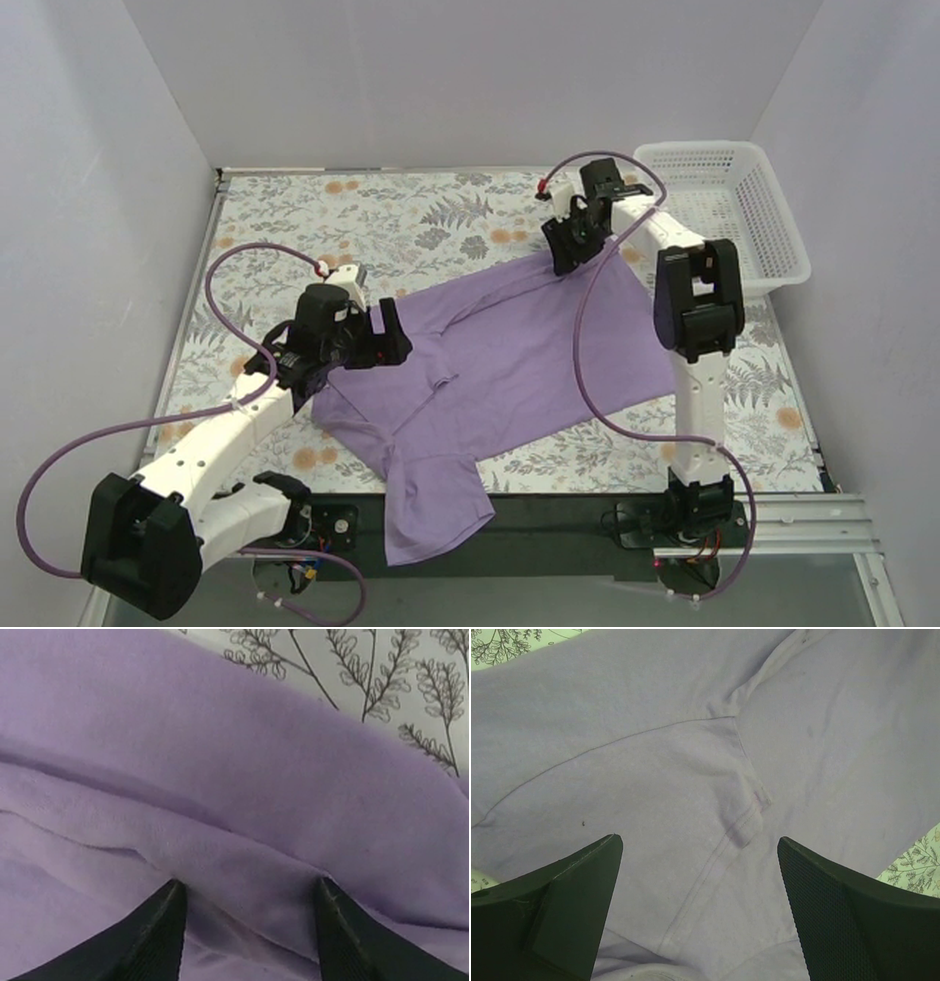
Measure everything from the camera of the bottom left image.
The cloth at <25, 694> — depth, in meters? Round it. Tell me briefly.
The z-distance from the camera to the cloth at <25, 694> is 0.15 meters.

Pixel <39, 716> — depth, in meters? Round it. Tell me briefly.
The z-distance from the camera to pixel <39, 716> is 0.15 meters.

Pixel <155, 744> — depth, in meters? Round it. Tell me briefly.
The z-distance from the camera to pixel <155, 744> is 0.14 meters.

